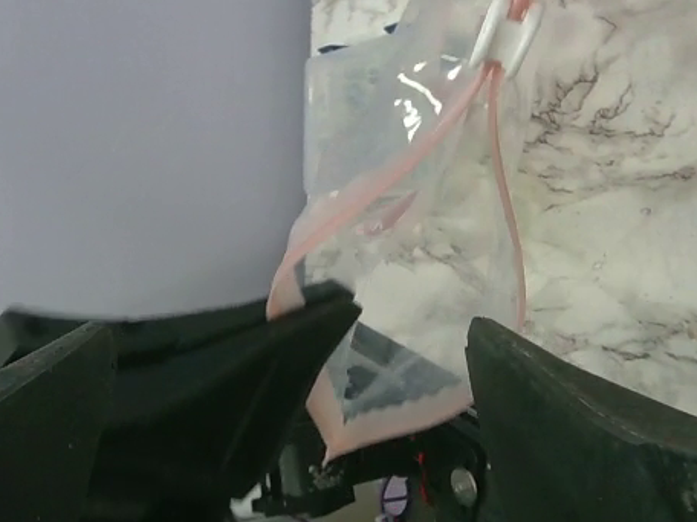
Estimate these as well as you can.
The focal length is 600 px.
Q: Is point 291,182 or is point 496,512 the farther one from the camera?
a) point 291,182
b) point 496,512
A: a
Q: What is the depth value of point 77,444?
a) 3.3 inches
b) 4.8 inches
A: b
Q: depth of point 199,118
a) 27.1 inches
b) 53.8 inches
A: a
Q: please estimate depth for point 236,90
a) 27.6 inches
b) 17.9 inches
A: a
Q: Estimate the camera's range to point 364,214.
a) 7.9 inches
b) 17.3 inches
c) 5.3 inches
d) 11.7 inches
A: a
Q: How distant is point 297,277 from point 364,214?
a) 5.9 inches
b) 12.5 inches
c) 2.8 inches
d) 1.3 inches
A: d
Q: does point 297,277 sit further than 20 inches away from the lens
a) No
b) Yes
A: a
